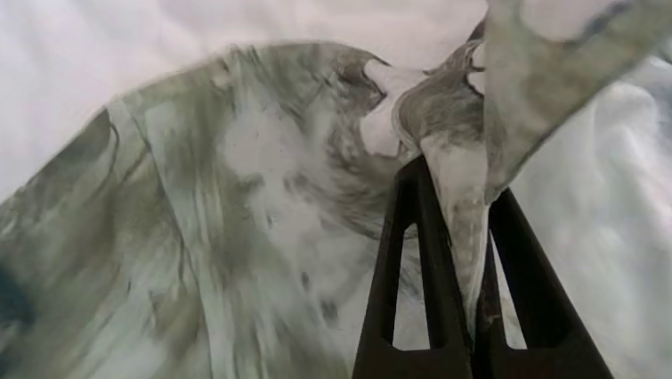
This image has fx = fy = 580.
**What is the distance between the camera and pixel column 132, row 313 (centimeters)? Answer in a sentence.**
Relative to the camera, pixel column 132, row 313 sits at a depth of 23.6 centimetres.

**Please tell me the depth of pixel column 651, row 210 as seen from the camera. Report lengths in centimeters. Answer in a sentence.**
The distance between the lens and pixel column 651, row 210 is 27.7 centimetres.

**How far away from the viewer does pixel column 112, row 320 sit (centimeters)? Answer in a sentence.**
Along the camera's viewing axis, pixel column 112, row 320 is 23.5 centimetres out.

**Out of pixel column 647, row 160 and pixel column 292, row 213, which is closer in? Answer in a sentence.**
Between pixel column 647, row 160 and pixel column 292, row 213, the one closer to the camera is pixel column 292, row 213.

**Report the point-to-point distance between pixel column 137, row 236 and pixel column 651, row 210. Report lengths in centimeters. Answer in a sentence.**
The 3D distance between pixel column 137, row 236 and pixel column 651, row 210 comes to 24.1 centimetres.

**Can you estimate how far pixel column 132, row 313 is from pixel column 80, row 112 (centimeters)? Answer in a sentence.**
The direct distance between pixel column 80, row 112 and pixel column 132, row 313 works out to 8.4 centimetres.

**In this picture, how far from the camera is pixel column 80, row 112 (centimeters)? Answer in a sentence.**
The picture puts pixel column 80, row 112 at a depth of 24.7 centimetres.

